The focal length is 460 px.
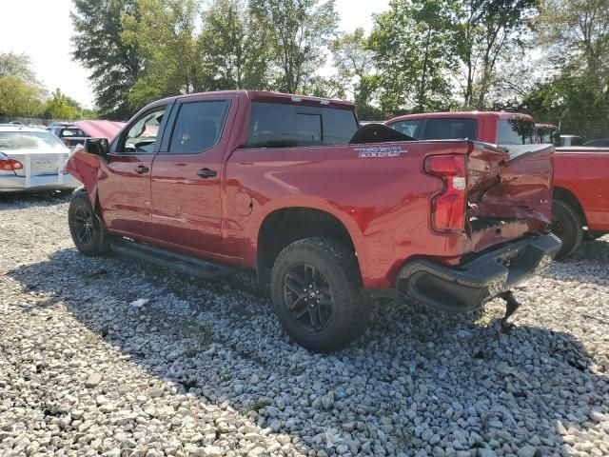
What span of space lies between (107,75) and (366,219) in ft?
167

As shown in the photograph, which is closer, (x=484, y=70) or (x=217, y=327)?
(x=217, y=327)

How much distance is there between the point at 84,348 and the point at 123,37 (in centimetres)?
4221

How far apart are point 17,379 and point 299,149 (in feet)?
8.01

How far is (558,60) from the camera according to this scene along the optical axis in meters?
21.9

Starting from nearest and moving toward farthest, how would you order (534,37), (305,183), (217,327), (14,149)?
(305,183), (217,327), (14,149), (534,37)

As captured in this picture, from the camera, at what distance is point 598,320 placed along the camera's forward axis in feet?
13.2

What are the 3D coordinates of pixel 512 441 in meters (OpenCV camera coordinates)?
(1.09, 1.12, 2.43)

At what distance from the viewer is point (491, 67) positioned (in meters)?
26.2

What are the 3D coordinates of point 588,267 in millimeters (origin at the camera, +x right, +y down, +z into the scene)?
(3501, 475, 5703)

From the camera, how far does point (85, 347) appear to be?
3.50 meters

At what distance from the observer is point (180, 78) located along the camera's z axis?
3344 centimetres

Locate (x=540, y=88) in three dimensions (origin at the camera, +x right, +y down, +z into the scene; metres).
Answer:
(12.15, -7.21, 23.77)

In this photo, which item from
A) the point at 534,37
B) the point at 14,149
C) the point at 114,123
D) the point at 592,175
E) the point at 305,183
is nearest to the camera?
the point at 305,183

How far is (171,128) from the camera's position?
14.8 feet

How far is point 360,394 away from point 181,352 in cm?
138

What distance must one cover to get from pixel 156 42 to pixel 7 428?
1403 inches

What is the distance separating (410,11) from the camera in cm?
2525

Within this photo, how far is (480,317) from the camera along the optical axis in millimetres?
4023

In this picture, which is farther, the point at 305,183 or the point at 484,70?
the point at 484,70

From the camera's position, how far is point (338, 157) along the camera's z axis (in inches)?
120

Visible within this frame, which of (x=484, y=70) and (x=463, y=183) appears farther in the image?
(x=484, y=70)

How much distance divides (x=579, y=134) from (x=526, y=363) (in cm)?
2196
